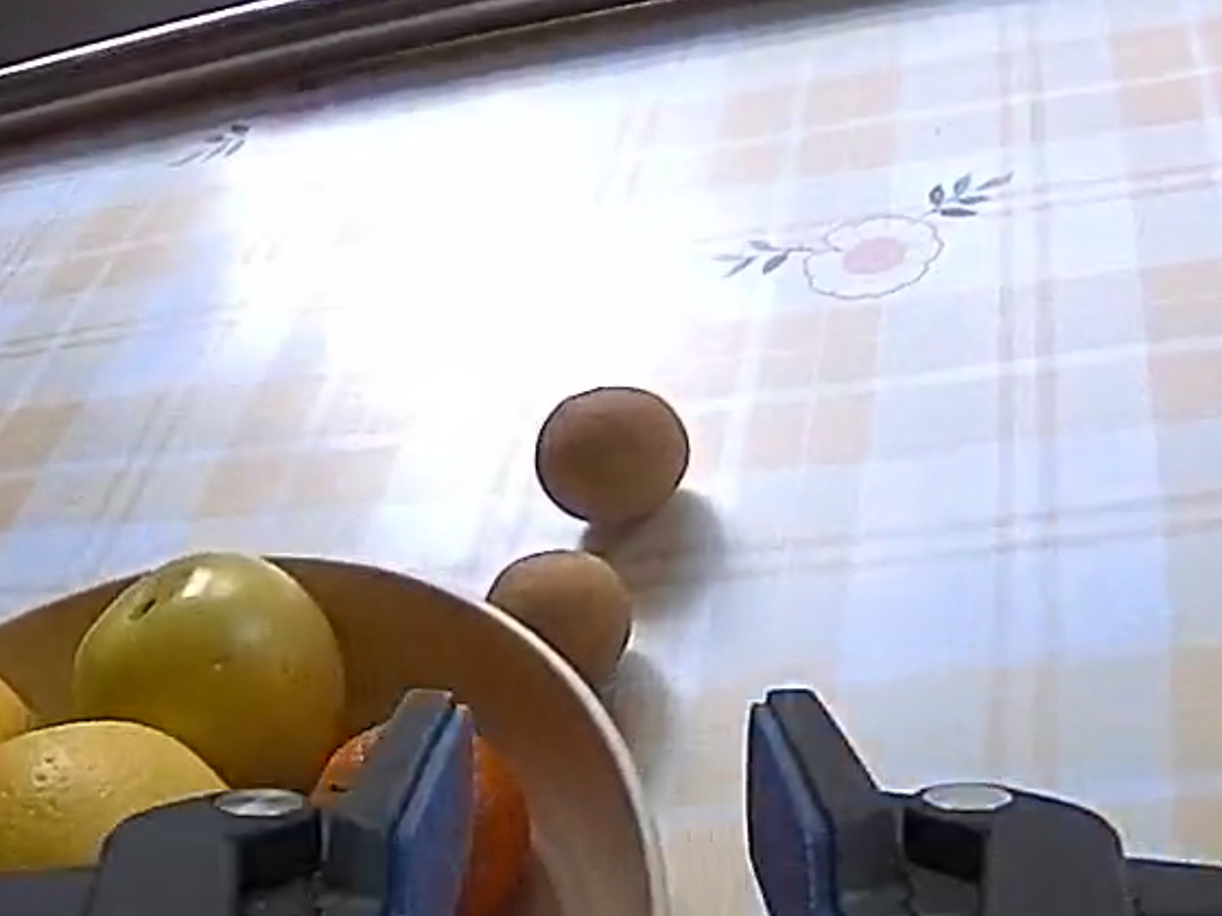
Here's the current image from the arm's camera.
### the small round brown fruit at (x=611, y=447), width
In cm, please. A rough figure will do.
3

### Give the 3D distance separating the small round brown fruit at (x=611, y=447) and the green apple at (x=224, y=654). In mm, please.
86

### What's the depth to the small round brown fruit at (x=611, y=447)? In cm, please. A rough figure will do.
31

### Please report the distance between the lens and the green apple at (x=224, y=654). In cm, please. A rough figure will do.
26

